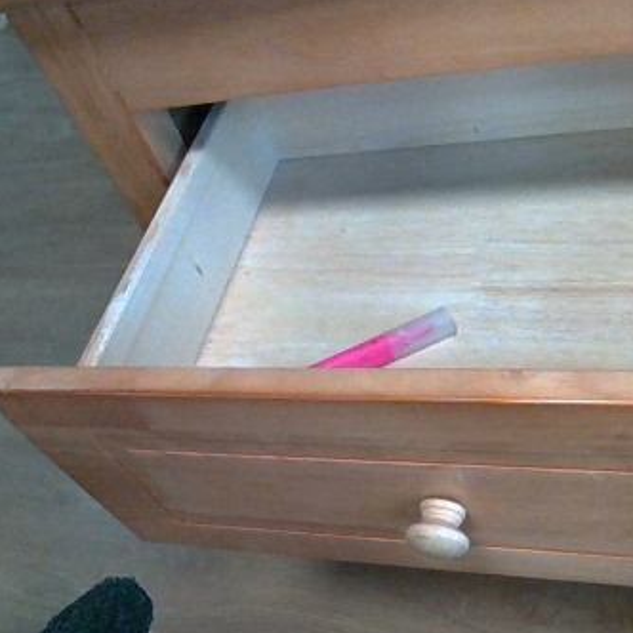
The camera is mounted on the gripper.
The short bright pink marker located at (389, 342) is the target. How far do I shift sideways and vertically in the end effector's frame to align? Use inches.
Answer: 0.2 in to the right / 3.6 in down
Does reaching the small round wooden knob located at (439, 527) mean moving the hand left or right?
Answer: Right
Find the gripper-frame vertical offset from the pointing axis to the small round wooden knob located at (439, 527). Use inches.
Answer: 4.4 in down
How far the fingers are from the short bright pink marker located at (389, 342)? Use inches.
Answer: Approx. 12.1 in
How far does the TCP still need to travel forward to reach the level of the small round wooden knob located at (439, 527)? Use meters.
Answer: Approx. 0.163 m
